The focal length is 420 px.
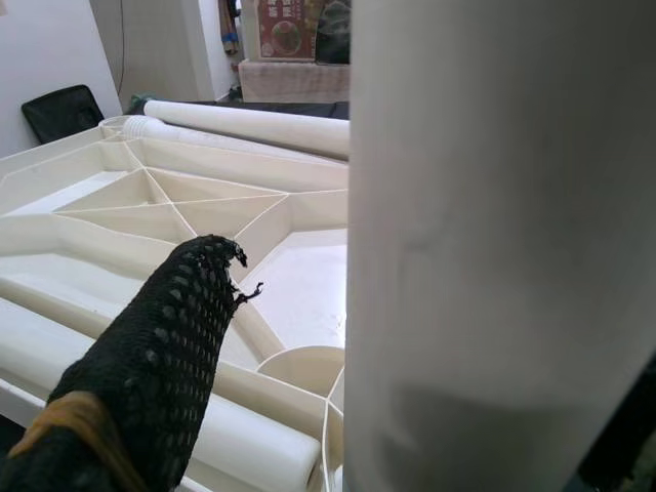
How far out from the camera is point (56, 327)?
0.235 meters

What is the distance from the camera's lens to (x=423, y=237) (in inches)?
2.01

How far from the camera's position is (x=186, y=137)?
0.457m

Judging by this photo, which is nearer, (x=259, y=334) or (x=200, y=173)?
(x=259, y=334)

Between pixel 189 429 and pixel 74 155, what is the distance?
0.486m

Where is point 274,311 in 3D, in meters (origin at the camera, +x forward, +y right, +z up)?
(0.251, -0.033, -0.042)

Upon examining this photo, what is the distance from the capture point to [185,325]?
2.77 inches

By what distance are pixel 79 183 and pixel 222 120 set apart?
0.168 m

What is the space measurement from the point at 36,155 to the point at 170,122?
0.481 ft

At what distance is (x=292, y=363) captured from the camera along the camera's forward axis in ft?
0.675

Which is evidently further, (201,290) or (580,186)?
(201,290)

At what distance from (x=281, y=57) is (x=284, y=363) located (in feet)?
3.760

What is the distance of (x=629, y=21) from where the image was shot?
0.040 m

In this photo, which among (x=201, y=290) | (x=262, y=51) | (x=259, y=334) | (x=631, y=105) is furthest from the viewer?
(x=262, y=51)

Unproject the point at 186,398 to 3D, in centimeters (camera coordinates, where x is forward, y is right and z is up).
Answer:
(6.6, -2.3, -2.5)

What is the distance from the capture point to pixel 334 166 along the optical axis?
38.1 centimetres

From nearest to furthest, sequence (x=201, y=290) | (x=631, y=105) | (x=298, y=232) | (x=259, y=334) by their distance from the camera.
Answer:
(x=631, y=105) → (x=201, y=290) → (x=259, y=334) → (x=298, y=232)

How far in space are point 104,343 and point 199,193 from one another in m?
0.333

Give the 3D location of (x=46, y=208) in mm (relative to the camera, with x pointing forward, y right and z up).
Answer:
(394, -270, 31)

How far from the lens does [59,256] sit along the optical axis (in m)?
0.316

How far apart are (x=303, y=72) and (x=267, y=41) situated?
0.465 feet

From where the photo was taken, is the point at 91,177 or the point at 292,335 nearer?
the point at 292,335

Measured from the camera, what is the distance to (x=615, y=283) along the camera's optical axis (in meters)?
0.049
